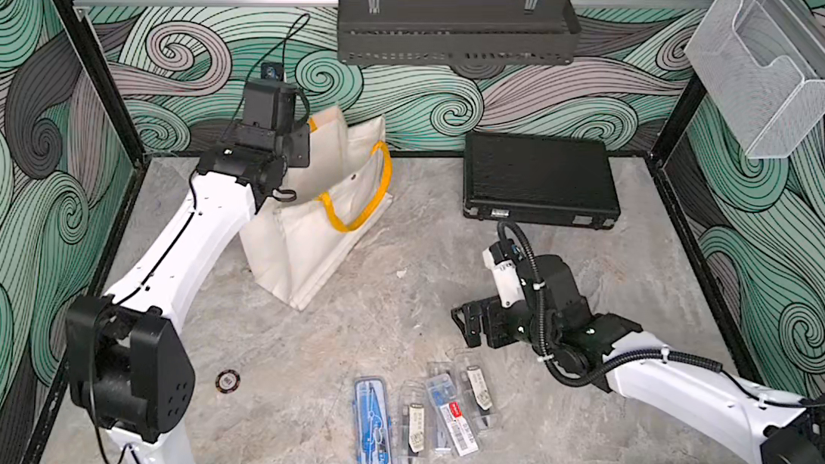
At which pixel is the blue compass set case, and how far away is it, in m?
(373, 415), 0.851 m
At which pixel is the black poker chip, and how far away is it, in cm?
(228, 381), 90.1 cm
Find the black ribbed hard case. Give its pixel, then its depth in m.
(498, 167), 1.143 m
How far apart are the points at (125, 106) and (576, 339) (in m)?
1.01
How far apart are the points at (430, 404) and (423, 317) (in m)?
0.17
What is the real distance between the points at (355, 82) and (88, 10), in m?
0.51
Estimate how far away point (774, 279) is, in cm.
93.5
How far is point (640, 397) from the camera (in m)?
0.58
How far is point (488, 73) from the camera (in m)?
1.13
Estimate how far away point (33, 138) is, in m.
0.91
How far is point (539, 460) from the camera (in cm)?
82.4
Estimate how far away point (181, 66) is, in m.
1.11
